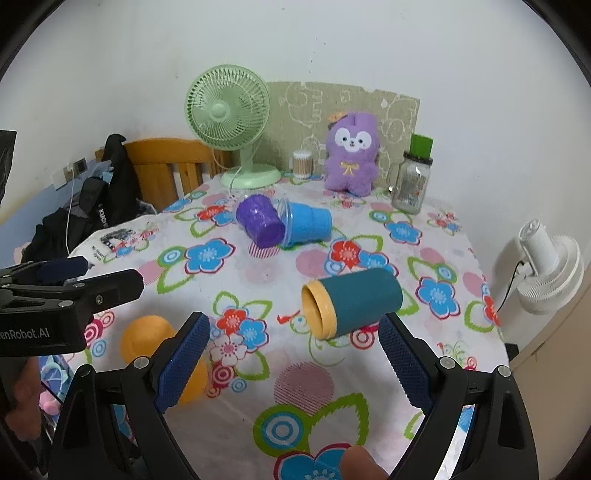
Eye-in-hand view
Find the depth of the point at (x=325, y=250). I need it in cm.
roughly 36.9cm

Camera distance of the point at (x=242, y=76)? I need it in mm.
roughly 370mm

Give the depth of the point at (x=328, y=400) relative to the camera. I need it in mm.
roughly 186mm

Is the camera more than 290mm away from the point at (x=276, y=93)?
yes

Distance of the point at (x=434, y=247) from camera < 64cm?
yes

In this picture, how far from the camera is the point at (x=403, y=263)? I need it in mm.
roughly 349mm

